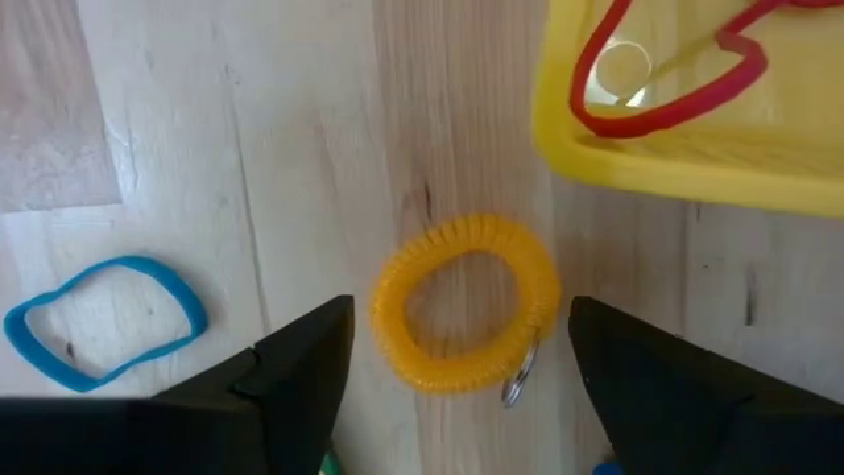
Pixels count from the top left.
**left or right: which way should the yellow tray located at [789, 119] move to be centred horizontally in the shot?**
left

**Taking the yellow tray located at [789, 119] as the fixed target, in which direction, right or left, must the orange coil travel within the frame?**
right

**On the screen, to get to the orange coil, which vertical direction does the yellow tray located at [789, 119] need to take?**
down

